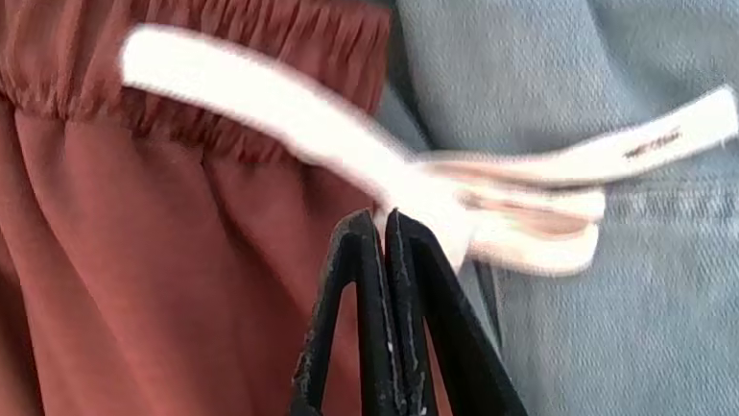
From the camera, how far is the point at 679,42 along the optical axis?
0.154 metres

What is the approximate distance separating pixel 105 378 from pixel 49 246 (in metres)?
0.036

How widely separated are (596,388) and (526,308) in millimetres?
30

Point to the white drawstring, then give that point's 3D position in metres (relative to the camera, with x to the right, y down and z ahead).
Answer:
[289, 102], at (-0.018, -0.024, 0.140)

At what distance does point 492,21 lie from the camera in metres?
0.151

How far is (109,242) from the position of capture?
14.0cm

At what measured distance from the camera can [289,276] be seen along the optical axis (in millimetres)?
149

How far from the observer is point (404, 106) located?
0.173 m

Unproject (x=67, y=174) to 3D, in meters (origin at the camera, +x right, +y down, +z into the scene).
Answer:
(-0.072, -0.008, 0.142)

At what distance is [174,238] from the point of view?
0.146 meters

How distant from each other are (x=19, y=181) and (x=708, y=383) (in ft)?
0.615

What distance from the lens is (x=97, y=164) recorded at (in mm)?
142

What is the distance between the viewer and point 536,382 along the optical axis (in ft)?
0.596

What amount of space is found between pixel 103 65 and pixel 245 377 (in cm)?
8.1

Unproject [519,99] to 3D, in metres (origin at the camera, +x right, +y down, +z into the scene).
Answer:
(0.037, -0.027, 0.157)
